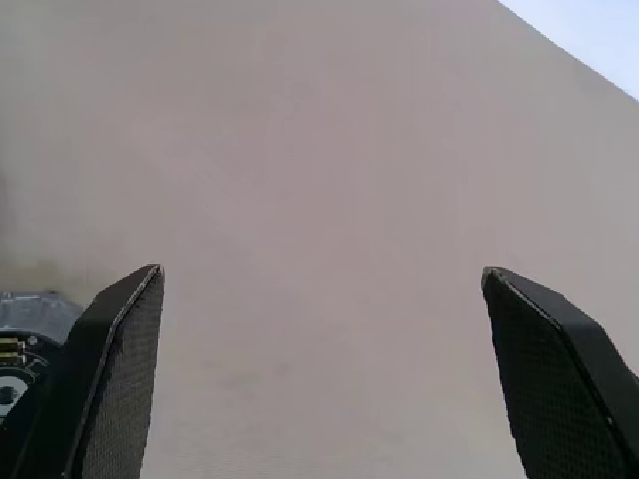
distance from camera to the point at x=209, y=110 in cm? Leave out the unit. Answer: 32.0
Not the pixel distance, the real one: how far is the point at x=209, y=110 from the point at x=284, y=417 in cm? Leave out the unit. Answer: 17.6
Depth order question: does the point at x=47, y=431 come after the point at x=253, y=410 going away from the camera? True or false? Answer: false
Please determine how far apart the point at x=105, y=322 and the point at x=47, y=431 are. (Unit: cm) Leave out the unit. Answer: 1.9
